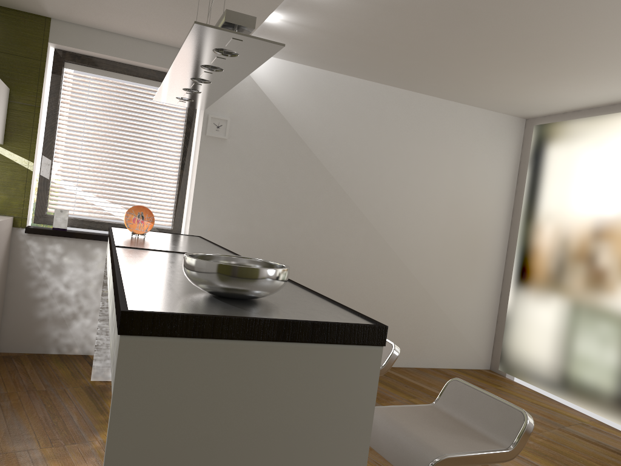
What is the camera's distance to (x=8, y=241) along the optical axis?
4.11m

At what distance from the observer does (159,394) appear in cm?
121

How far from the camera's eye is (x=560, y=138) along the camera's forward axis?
532cm

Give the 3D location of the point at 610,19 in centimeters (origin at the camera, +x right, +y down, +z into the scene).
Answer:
(174, -123, 311)

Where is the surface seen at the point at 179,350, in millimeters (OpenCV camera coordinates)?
(-295, 265, 1215)

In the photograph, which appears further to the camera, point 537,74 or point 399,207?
point 399,207

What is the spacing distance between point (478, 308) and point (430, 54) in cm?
287

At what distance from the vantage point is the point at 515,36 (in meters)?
3.54

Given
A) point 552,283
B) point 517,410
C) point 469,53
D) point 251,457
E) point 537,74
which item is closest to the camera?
point 251,457

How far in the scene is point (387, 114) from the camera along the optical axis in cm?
522

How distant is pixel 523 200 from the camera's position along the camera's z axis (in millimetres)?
5681

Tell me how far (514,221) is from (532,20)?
2.92 metres

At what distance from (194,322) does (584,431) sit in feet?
13.6

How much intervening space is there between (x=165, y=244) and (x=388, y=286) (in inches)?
113

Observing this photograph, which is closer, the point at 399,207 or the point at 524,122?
the point at 399,207

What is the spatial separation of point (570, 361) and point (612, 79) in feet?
8.12

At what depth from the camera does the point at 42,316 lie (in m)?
4.36

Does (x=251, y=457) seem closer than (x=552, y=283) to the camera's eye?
Yes

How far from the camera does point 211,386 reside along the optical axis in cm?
125

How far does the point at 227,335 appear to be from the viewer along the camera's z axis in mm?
1249

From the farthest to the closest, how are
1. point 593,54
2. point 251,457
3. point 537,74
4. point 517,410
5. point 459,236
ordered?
point 459,236 > point 537,74 > point 593,54 > point 517,410 > point 251,457

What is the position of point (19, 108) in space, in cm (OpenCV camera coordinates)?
(-227, -97, 419)

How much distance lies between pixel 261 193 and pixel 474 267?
247 cm
